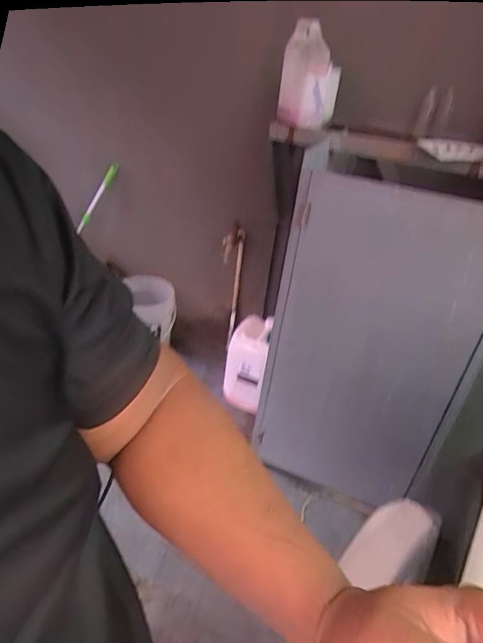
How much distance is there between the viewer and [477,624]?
0.749 feet

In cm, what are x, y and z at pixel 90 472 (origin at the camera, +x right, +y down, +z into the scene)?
(-9.6, 9.6, 29.1)

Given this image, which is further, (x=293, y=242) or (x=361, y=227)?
(x=293, y=242)

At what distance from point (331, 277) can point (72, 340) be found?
1230 millimetres

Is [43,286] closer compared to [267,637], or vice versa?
[43,286]

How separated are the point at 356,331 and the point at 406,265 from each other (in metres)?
0.301

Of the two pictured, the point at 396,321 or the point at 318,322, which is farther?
the point at 318,322

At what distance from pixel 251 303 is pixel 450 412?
38.55 inches

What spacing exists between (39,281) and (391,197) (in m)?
1.051

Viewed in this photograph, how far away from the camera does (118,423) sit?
350mm

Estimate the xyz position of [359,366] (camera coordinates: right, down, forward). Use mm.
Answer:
(388, 147, 1503)

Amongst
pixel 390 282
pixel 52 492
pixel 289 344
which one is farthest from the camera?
pixel 289 344

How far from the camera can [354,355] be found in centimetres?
150.7

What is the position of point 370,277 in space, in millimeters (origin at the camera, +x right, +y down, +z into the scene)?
(386, -131, 1377)

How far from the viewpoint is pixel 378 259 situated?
1.314 m

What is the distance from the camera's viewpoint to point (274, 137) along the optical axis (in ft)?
4.959

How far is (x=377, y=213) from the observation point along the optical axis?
119.1cm

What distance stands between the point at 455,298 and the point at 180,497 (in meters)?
1.108

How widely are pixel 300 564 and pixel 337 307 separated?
121.6 cm

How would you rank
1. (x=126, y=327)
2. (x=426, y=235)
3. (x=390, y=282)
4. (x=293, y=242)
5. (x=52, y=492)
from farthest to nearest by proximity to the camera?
(x=293, y=242), (x=390, y=282), (x=426, y=235), (x=126, y=327), (x=52, y=492)

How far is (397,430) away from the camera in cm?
144.3

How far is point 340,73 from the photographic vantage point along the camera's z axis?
55.29 inches

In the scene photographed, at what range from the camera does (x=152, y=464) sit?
357mm
